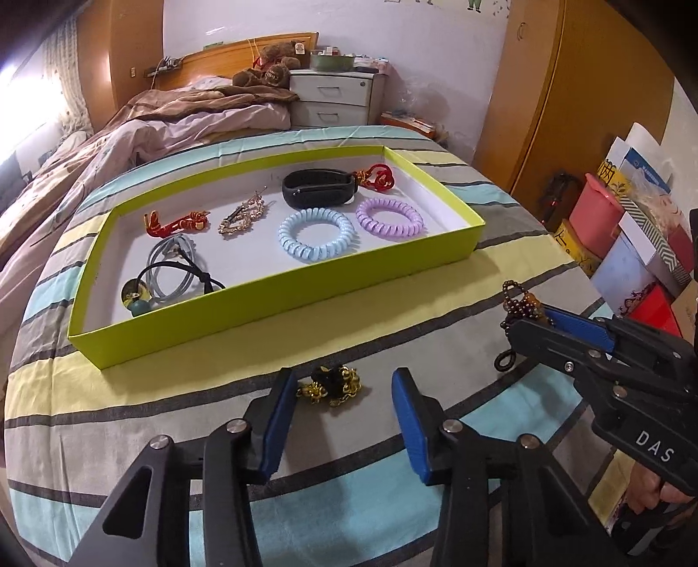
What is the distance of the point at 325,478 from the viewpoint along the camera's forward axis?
0.10 metres

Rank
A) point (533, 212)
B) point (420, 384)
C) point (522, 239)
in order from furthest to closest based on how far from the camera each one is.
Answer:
point (533, 212) > point (522, 239) > point (420, 384)

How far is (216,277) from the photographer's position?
15.9cm

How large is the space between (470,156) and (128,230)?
1.75 m

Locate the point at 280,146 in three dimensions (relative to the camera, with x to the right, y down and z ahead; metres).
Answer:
(-0.087, -0.212, 0.306)

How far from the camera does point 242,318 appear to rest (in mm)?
136

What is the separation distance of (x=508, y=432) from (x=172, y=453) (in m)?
0.15

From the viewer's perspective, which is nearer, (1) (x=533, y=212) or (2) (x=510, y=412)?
(2) (x=510, y=412)

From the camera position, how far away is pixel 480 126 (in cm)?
119.6

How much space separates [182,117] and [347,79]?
0.71 metres

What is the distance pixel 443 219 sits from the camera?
0.21 meters

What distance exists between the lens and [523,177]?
2.308ft

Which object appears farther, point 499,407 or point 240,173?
point 240,173

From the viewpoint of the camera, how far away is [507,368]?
135mm

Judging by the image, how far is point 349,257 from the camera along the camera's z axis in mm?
133

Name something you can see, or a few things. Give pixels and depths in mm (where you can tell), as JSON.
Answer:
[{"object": "striped bedspread", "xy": [393, 332], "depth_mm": 148}, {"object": "gold-and-black chain", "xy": [334, 386]}, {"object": "beaded bracelet", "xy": [521, 303]}]

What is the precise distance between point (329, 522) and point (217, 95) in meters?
1.46

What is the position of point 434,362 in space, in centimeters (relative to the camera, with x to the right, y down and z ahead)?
(4.8, 3.1, 13.7)
